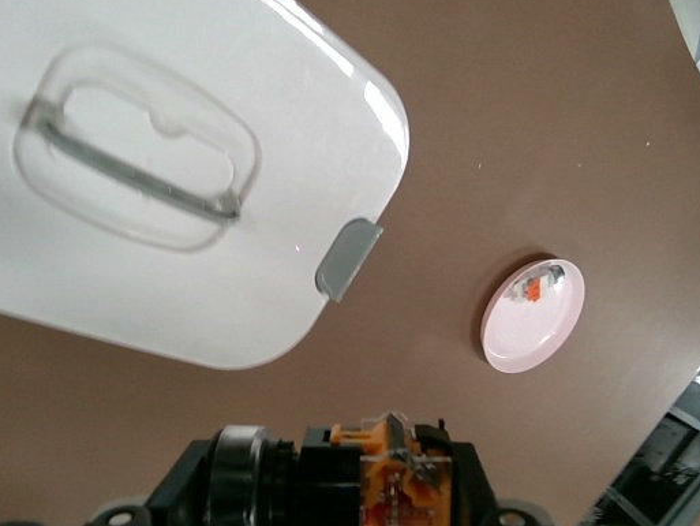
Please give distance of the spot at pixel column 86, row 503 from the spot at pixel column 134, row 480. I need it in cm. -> about 5.2 centimetres
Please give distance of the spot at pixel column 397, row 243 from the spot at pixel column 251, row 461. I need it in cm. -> about 48.3 centimetres
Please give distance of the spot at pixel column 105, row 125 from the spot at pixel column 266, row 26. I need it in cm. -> about 10.4 centimetres
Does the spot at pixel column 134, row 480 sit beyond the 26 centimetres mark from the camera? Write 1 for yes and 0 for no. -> 1
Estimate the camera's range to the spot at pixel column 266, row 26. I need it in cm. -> about 30.5 centimetres
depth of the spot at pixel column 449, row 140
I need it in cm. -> about 57.5 centimetres
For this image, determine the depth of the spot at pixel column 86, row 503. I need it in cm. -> about 56.3 centimetres
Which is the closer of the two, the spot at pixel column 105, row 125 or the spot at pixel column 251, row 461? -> the spot at pixel column 251, row 461
